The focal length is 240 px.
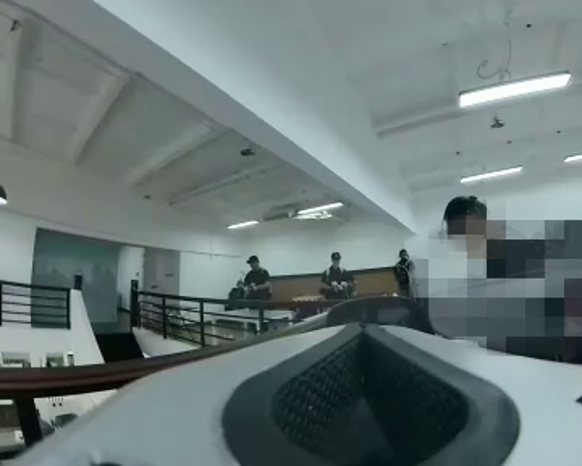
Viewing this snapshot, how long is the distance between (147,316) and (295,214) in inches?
174.26

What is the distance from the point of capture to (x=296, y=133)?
1.641 m

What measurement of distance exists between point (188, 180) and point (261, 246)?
8.985 ft

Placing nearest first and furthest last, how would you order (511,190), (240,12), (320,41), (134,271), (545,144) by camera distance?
(240,12) → (320,41) → (545,144) → (511,190) → (134,271)

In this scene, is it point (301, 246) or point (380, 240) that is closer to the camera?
point (380, 240)

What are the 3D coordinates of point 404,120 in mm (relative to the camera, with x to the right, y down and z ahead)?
(1647, -1694, 3151)

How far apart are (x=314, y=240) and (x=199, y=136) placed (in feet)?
13.062

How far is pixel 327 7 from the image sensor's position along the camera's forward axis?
180.2 cm

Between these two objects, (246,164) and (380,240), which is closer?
(246,164)

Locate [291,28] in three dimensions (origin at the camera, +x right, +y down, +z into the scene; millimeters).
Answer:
(-91, -1711, 1708)

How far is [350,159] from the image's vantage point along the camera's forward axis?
8.025 feet

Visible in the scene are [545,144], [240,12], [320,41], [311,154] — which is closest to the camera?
[240,12]

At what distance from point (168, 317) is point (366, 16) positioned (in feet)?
20.659

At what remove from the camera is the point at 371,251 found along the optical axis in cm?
578.8

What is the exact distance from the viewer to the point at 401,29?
1872mm

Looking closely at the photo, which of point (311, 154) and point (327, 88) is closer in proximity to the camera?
point (311, 154)

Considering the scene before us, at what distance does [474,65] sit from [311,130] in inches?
94.69

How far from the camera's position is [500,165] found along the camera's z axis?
4.083 m

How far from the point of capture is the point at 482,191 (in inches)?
178.51

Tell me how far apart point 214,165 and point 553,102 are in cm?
633.0

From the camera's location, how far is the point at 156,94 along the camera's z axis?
118.33 inches

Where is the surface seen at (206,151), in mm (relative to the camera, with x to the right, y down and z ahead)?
(-1600, -1453, 4453)

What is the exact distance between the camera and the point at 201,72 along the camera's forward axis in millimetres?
1018
